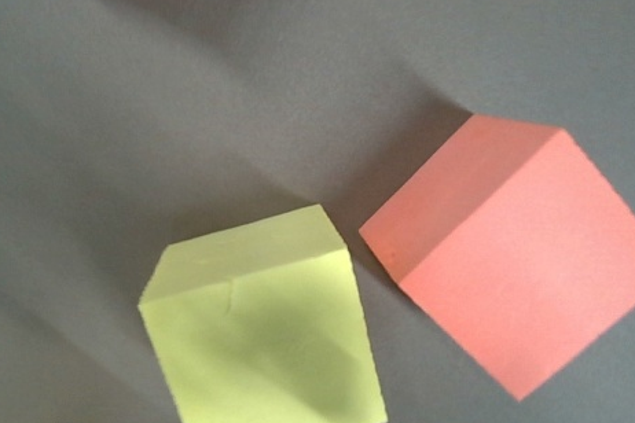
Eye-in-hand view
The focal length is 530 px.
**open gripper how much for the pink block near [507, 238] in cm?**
6.0 centimeters

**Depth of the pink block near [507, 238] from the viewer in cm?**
14.9 centimeters

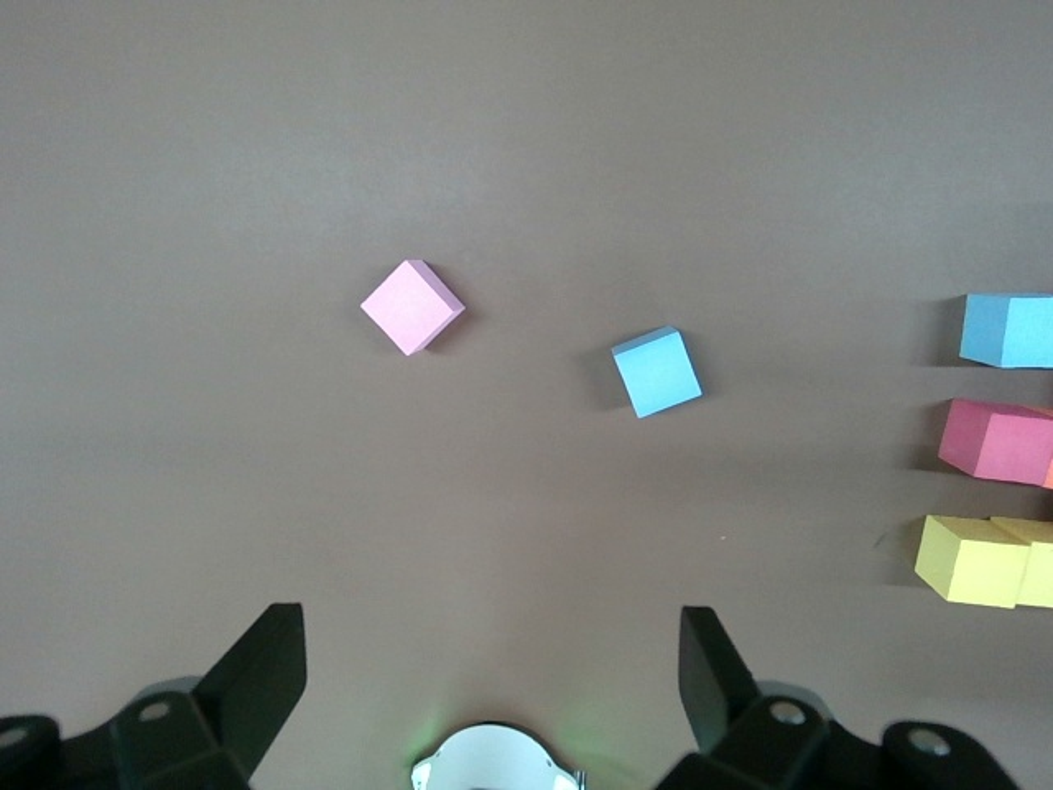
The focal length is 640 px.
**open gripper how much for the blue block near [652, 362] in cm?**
5.8 centimeters

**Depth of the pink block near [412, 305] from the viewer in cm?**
56.5 centimeters

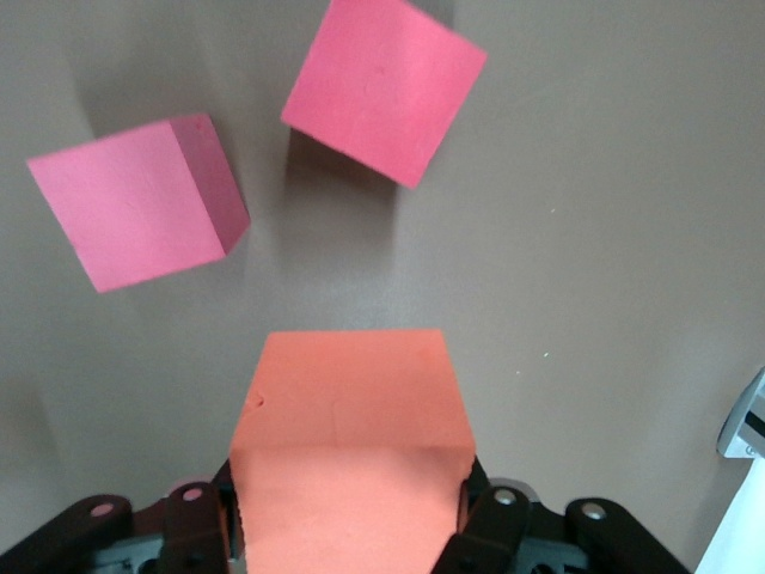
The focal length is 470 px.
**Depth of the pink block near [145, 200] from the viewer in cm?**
19.0 centimeters

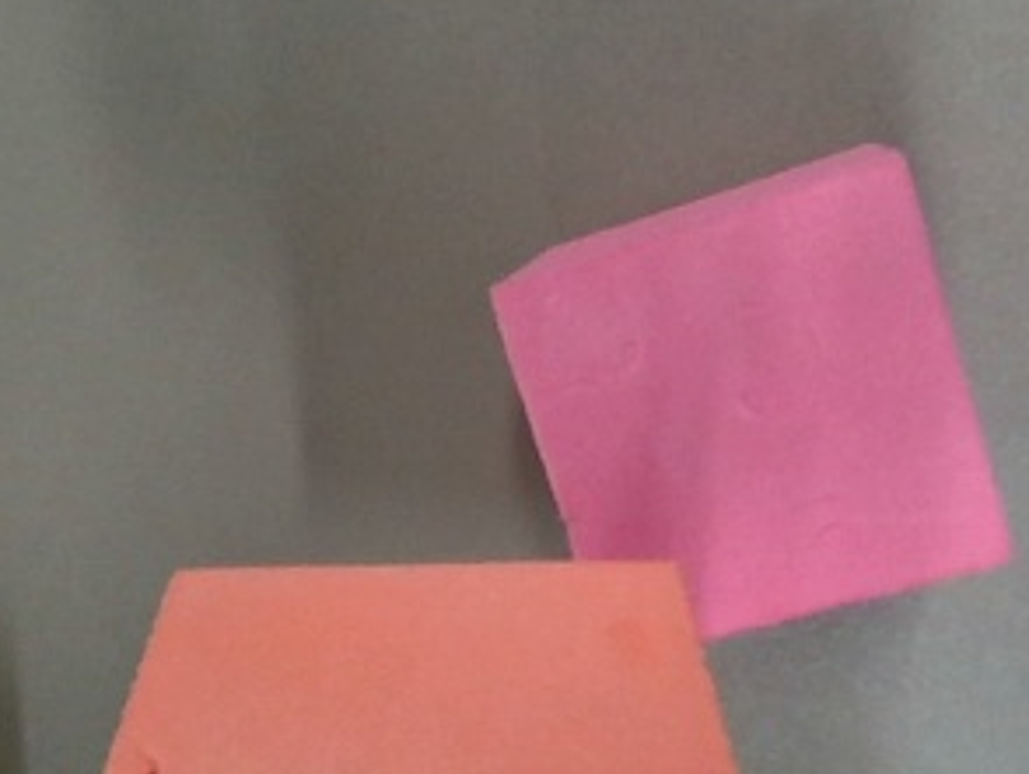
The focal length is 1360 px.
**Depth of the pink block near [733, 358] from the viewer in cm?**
18.8 centimeters

